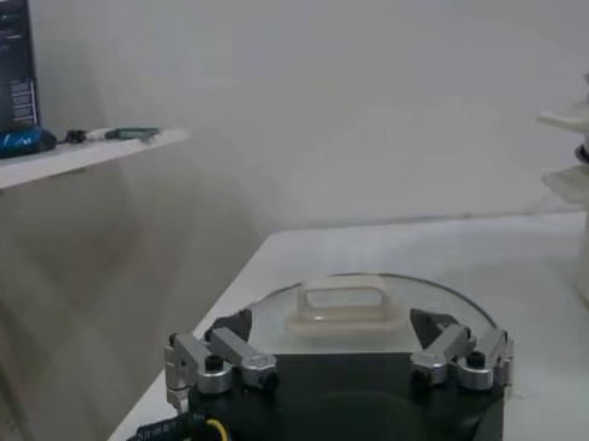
- nearer the camera? the cover @ 404,295 or the surface at 228,158
= cover @ 404,295
- i need the depth for the surface at 264,264
Use millimetres.
= 599
- If I'm looking through this camera, how far away is the surface at 334,210 (millimetres)?
= 708
- Need depth of the surface at 419,216 from the camera. Use millimetres.
= 677
